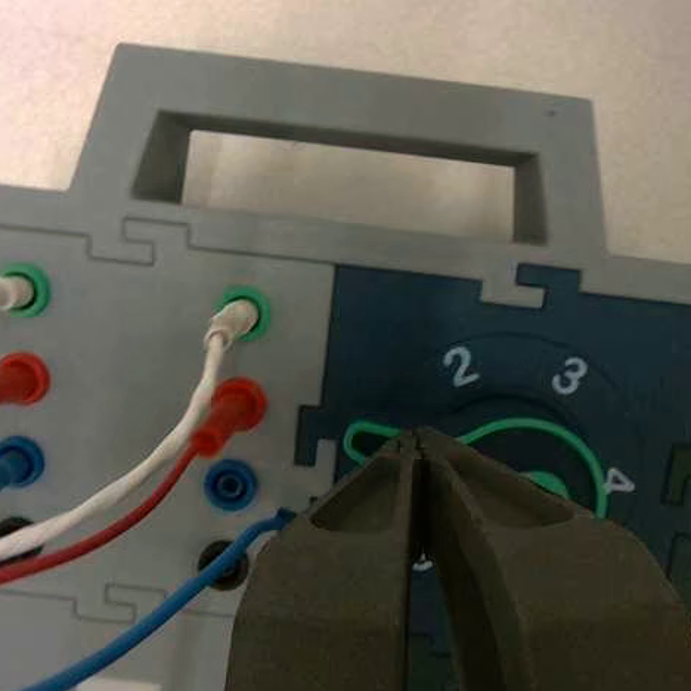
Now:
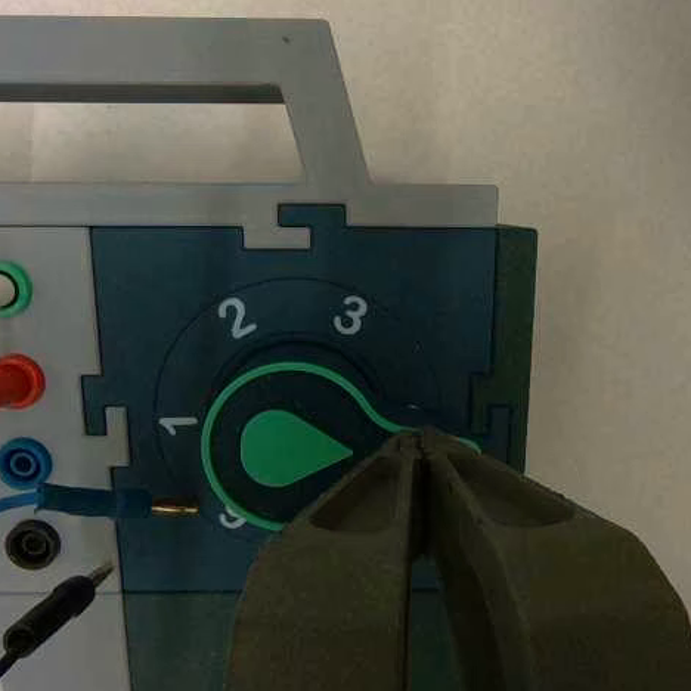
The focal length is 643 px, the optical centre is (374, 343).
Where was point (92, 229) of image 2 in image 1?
[338, 267]
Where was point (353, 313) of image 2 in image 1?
[572, 374]
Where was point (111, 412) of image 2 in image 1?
[323, 444]
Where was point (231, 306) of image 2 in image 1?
[457, 355]
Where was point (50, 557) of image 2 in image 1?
[239, 580]
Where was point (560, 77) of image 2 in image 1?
out of view
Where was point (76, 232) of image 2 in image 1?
[322, 268]
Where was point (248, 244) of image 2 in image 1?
[484, 298]
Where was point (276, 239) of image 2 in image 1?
[511, 296]
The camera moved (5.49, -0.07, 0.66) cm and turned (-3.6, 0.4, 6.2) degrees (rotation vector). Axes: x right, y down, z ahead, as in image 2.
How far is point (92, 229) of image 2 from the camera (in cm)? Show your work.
Match in image 1: (338, 267)
Lens distortion: small
Corrected for the turn = (338, 267) rotated by (3.6, -0.4, -6.2) degrees = (323, 230)
Shift in x = 323 - 92 = 231 px
Pixels from centre = 323 - 374 = -51 px
Depth = (focal length × move right - pixels from centre × move ahead) / shift = (643 × 5.49 - (-51) × 0.66) / 231 = (3530.07 - (-33.66)) / 231 = 3563.73 / 231 = 15.4 cm
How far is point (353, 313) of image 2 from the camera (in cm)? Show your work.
Match in image 1: (572, 374)
Lens distortion: small
Corrected for the turn = (572, 374) rotated by (3.6, -0.4, -6.2) degrees = (567, 312)
Shift in x = 567 - 353 = 214 px
Pixels from centre = 567 - 374 = 193 px
Depth = (focal length × move right - pixels from centre × move ahead) / shift = (643 × 5.49 - 193 × 0.66) / 214 = (3530.07 - 127.38) / 214 = 3402.69 / 214 = 15.9 cm
